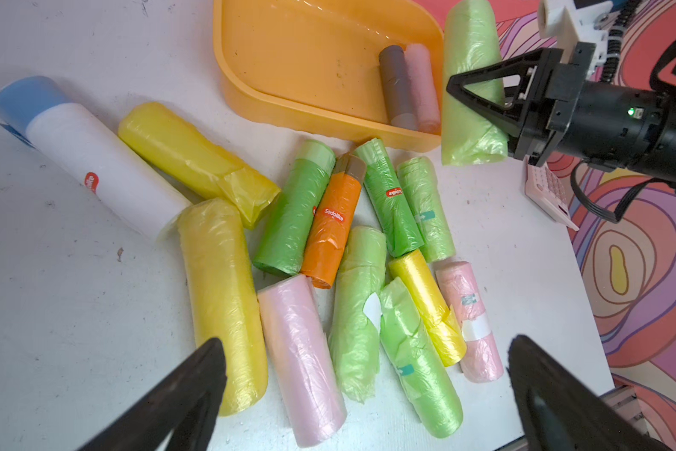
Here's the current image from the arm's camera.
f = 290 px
Q1. In a horizontally flipped copy of this photo, which side of the long yellow roll at (212, 236) would the green roll at (360, 276) be on: right or left?
A1. left

Q2. If the green roll at (360, 276) and the long yellow roll at (212, 236) swapped places, would the green roll at (360, 276) end up farther right in the picture?
A2. no

